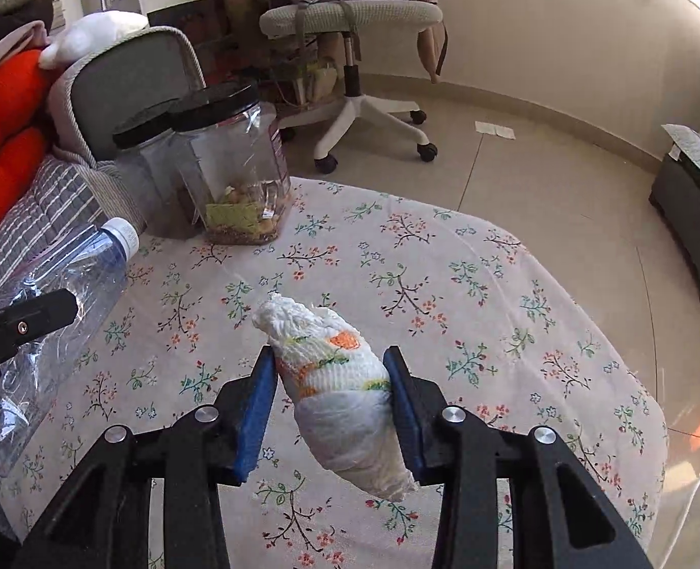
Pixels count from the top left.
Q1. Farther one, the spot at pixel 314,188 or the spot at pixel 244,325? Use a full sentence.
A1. Between the spot at pixel 314,188 and the spot at pixel 244,325, the greater distance from the camera belongs to the spot at pixel 314,188.

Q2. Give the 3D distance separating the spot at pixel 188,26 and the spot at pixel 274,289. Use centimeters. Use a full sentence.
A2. The spot at pixel 274,289 lies at a distance from the spot at pixel 188,26 of about 129.0 cm.

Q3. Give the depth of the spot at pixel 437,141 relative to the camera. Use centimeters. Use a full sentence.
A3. Relative to the camera, the spot at pixel 437,141 sits at a depth of 98.7 cm.

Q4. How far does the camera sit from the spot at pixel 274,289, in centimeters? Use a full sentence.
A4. From the viewpoint of this photo, the spot at pixel 274,289 is 27.8 cm away.

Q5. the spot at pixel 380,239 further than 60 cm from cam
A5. No

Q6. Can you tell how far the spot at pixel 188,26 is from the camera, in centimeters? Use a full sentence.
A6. Measured from the camera, the spot at pixel 188,26 is 80.3 cm away.

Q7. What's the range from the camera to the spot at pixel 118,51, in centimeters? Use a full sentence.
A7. From the viewpoint of this photo, the spot at pixel 118,51 is 22.4 cm away.

